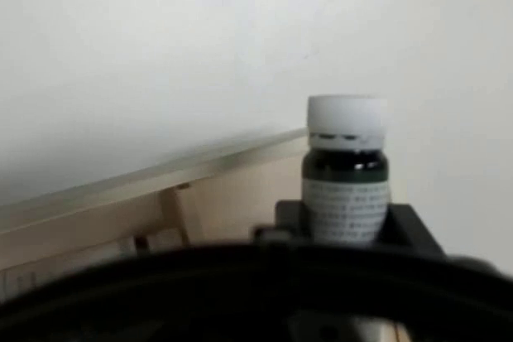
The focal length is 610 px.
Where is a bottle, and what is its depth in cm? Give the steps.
Location: (343, 165)
Opposite edges: (302, 170), (388, 170)
Apparent size = 388 - 302 = 86 px
Physical size ~ 2.2 cm
Depth = focal length * physical size / apparent size = 610 * 2.2 / 86 = 15.6 cm
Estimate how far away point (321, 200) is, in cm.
15.4
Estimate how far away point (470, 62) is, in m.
0.280
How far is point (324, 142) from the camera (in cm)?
15.6
